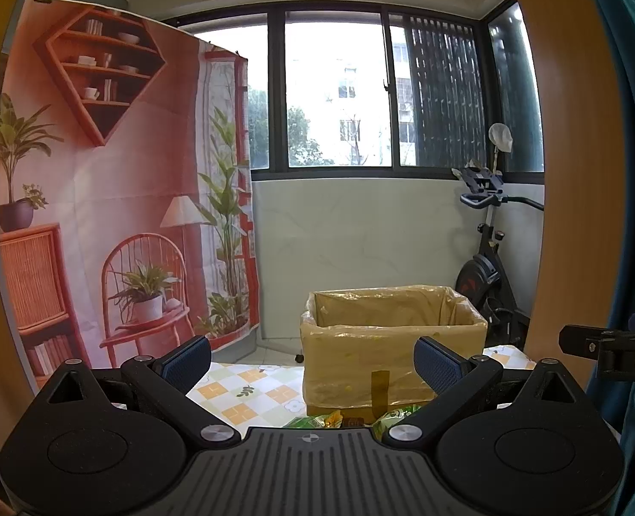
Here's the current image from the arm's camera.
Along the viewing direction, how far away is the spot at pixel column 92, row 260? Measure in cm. ~85 centimetres
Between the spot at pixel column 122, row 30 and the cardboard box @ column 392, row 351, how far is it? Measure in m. ~1.33 metres
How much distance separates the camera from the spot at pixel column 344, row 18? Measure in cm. ~174 centimetres
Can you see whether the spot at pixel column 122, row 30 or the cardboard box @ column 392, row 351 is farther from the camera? the spot at pixel column 122, row 30
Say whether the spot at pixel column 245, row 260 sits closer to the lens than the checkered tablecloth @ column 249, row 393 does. no
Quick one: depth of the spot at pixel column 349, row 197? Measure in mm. ~1839 millimetres
